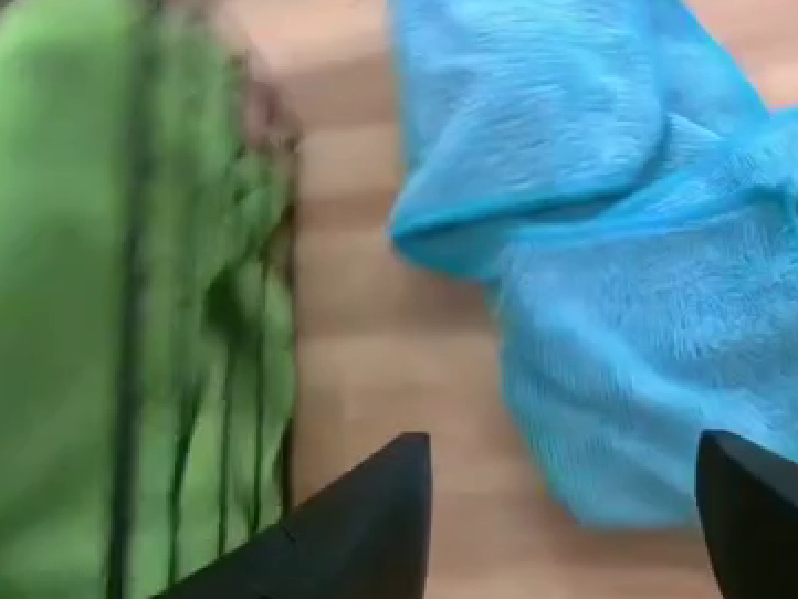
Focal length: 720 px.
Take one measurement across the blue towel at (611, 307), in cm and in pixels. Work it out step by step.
True size ≈ 16.4 cm
Opposite edges: (545, 469), (719, 48)
Size in pixels = √((719 − 545)² + (469 − 48)²) = 456 px
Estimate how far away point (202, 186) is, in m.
0.226
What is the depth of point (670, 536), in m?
0.246
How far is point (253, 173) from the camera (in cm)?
26.3
